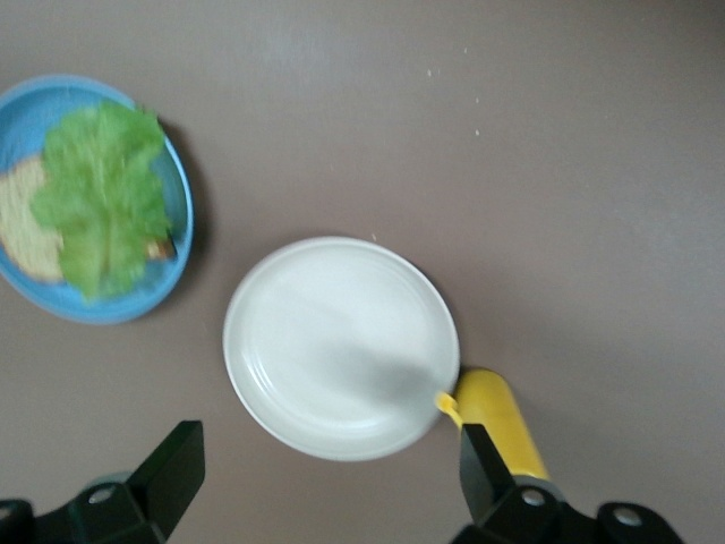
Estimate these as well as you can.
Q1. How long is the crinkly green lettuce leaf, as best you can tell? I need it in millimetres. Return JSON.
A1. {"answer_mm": 153}

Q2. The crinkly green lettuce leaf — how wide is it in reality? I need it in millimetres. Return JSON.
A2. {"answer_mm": 107}

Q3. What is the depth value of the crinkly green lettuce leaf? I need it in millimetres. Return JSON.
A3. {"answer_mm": 340}

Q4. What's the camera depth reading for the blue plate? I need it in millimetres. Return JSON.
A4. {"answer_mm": 352}

